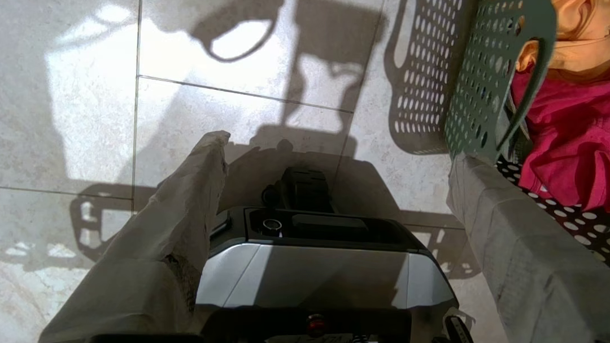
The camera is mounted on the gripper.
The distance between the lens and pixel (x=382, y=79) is 64.4 centimetres.
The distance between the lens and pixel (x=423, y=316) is 50.0 centimetres.
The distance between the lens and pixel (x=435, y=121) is 68.3 centimetres.
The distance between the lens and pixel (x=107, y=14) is 52.1 centimetres.
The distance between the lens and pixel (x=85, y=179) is 60.0 centimetres.
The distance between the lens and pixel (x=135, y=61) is 55.2 centimetres.
